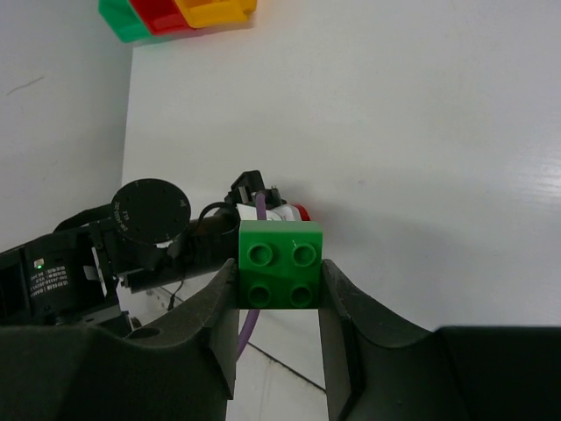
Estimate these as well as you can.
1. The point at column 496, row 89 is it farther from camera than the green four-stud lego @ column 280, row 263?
yes
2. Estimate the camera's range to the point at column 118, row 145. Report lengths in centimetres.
82.1 cm
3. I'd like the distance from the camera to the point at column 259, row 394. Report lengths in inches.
19.6 in
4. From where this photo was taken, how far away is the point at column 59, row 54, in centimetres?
69.2 cm
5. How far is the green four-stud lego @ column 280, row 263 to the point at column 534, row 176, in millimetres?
273 mm
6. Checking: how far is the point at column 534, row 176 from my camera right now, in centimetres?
29.1 cm
